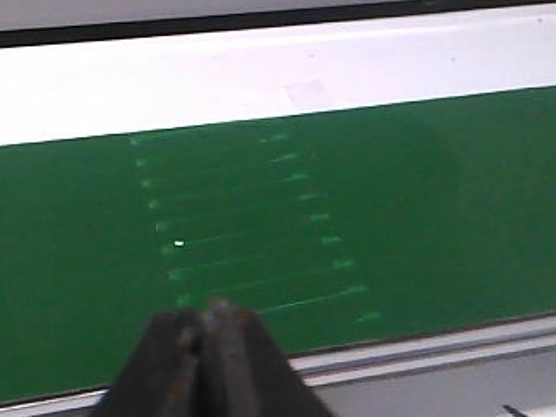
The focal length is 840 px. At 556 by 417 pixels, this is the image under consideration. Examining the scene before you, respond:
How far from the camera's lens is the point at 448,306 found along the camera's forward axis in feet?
1.182

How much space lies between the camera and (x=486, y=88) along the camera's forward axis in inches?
23.87

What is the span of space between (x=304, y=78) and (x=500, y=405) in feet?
0.885

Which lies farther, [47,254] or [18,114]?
[18,114]

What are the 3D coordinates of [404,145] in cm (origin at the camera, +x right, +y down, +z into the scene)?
(6.4, -3.3, 43.9)

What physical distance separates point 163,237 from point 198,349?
267mm

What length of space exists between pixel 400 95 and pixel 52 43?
25.2 centimetres

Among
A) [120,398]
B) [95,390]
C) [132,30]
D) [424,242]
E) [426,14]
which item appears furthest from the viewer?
[426,14]

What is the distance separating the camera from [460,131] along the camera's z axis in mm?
451

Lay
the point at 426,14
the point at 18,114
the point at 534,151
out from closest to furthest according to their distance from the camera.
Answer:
the point at 534,151
the point at 18,114
the point at 426,14

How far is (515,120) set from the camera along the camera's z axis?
0.461 metres

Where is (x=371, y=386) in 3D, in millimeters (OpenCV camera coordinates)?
(44, 86, 417)

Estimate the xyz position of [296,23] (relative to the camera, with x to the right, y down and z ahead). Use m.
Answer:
(0.014, -0.143, 0.650)

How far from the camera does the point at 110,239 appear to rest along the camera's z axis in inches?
14.47

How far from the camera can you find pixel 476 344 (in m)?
0.359

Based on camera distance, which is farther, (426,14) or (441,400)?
(426,14)

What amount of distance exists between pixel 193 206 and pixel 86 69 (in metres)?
0.229

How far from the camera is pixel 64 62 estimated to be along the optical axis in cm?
57.7

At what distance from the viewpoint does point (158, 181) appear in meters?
0.399

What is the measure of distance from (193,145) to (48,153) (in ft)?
0.236

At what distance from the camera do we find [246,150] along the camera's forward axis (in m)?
0.424

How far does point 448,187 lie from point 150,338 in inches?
12.91

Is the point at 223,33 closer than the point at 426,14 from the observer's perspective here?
Yes
